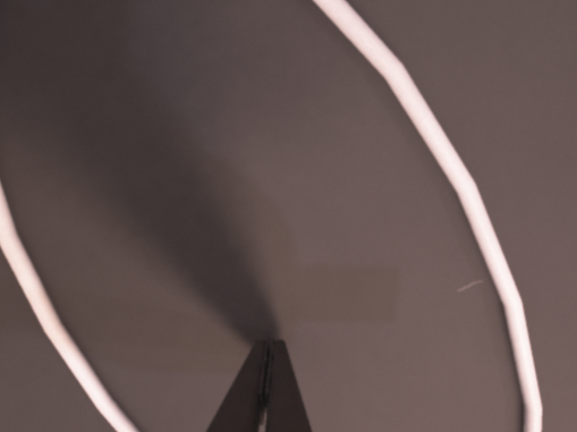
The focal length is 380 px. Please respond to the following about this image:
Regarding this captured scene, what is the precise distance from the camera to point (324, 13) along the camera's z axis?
0.092m

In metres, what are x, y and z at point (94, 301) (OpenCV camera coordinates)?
(-0.062, 0.027, 0.122)

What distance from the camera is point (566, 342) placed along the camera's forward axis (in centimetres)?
11.5

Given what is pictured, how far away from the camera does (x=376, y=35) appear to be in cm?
9.0

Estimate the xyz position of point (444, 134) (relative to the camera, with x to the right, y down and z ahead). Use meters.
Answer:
(0.040, -0.021, 0.095)

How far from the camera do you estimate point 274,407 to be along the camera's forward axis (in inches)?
3.50

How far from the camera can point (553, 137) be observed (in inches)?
3.81

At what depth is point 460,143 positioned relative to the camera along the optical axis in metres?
0.099

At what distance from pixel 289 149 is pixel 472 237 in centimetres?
5.8

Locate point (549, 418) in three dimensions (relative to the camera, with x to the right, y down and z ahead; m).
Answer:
(0.090, 0.070, 0.125)

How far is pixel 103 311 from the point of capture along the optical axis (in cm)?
12.3

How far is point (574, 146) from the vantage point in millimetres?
97

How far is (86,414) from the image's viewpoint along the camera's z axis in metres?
0.138
